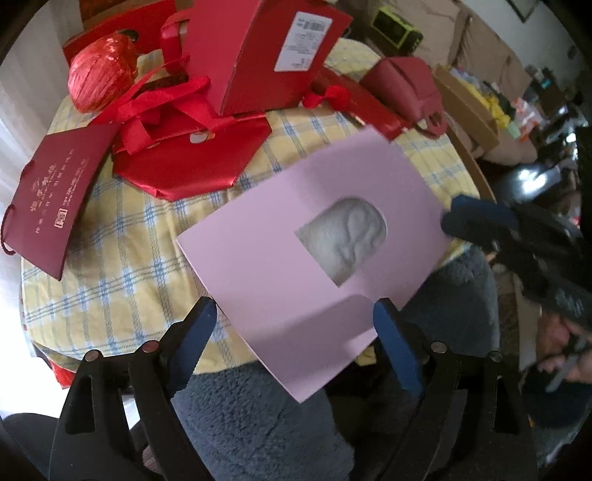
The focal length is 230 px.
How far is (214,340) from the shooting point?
131mm

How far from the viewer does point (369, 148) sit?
0.16 meters

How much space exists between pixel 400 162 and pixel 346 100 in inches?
3.34

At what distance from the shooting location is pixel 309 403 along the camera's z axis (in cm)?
16.0

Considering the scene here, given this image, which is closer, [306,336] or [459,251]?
[306,336]

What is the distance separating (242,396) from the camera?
12.8 centimetres

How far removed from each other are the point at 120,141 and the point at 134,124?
19 millimetres

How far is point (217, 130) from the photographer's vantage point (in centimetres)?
17.9

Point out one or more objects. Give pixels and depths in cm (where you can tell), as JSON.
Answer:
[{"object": "flat pink box", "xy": [315, 252], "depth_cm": 12.6}, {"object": "dark red paper bag", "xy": [48, 200]}, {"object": "red foil-wrapped ball", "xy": [102, 80]}]

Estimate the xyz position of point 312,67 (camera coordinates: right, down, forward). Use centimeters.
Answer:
(1.7, -16.0, 17.0)

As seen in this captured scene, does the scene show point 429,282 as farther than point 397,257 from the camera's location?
Yes

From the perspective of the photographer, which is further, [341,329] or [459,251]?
[459,251]

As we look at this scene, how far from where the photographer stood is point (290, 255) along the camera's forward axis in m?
0.12

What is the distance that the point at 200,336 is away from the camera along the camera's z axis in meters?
0.09

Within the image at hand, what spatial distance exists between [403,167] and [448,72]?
96.1 centimetres

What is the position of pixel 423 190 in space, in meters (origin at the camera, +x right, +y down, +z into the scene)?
(0.102, -0.038, 0.158)

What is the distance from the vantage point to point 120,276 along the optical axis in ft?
0.45

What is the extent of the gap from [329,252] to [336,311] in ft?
0.11
